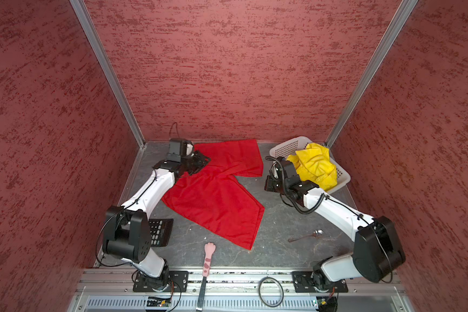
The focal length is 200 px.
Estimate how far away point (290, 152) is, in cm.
114.9
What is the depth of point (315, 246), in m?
0.846
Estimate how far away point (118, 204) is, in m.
1.016
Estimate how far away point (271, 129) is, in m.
1.194
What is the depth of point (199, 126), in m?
1.183
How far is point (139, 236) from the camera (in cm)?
44.6
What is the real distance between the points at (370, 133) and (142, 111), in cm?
117.3
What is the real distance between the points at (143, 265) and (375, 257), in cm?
57.1
